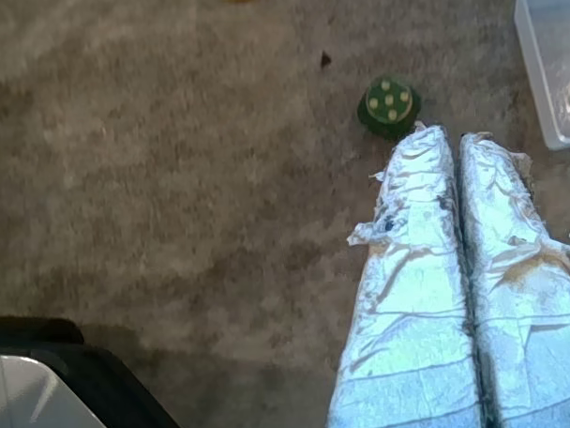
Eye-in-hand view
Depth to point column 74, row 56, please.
It's 70.3cm away.
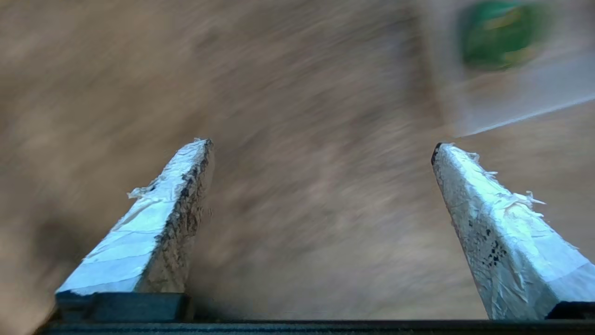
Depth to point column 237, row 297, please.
It's 49.8cm away.
